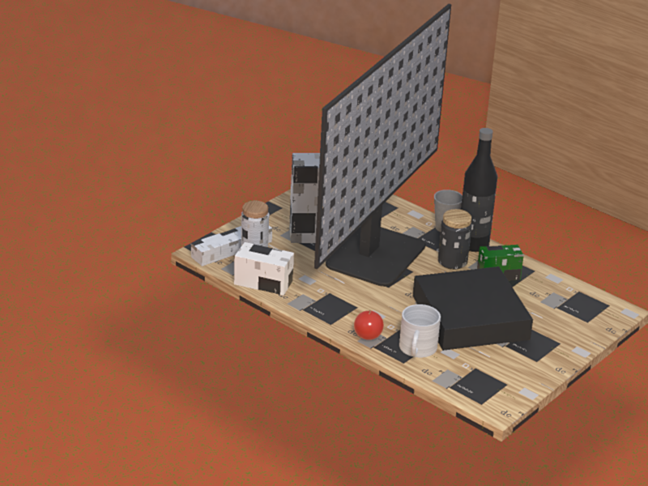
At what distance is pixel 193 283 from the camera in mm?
5095

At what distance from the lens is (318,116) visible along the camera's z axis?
6.132m

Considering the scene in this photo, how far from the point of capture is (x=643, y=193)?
5.449 meters

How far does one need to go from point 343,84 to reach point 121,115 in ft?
3.056

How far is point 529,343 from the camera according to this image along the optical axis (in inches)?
131.94

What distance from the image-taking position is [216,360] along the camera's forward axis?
474.7 centimetres

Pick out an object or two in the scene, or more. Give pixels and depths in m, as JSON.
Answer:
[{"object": "box", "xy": [502, 259], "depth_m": 3.521}]

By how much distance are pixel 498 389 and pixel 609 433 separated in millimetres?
1429

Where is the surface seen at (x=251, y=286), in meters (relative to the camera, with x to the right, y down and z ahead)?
(-0.162, 0.097, 3.478)

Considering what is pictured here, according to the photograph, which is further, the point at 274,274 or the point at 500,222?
the point at 500,222

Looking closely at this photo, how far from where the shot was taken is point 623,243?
17.820ft

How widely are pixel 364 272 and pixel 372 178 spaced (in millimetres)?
231

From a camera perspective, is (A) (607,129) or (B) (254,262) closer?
(B) (254,262)

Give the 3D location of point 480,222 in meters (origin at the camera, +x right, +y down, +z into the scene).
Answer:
(0.363, -0.048, 3.610)

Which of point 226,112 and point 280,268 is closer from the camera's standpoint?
point 280,268

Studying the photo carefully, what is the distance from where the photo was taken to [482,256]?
352.8 cm

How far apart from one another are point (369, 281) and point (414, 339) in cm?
31.7

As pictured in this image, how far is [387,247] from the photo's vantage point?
3634 mm
